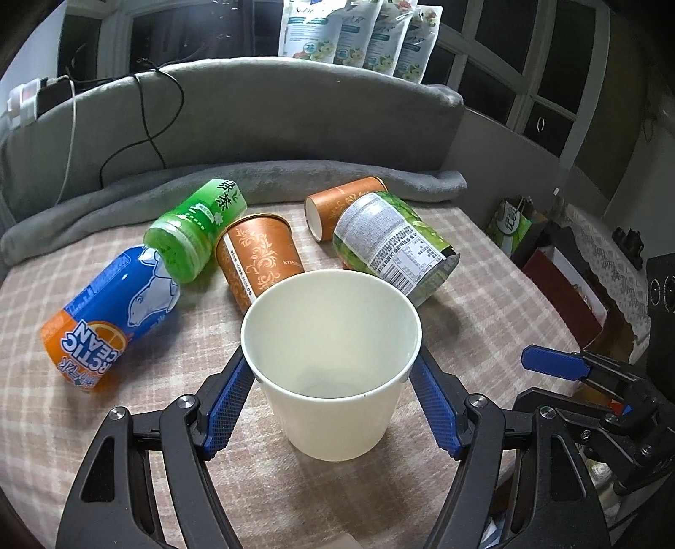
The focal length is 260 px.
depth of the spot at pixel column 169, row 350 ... 0.172 meters
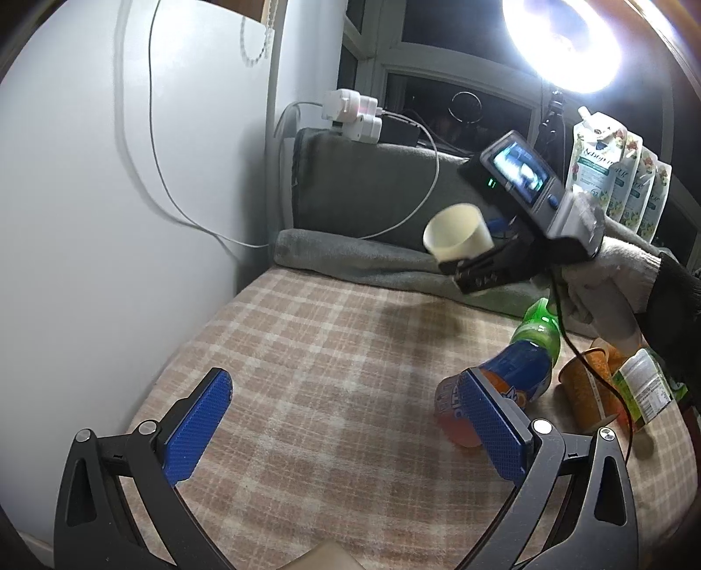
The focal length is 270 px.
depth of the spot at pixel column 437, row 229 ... 0.230 meters
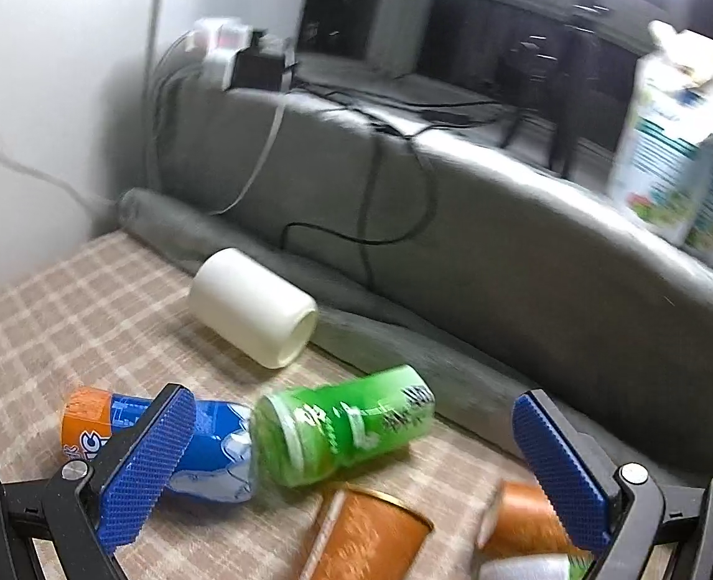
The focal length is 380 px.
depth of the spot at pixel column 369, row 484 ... 0.253 meters
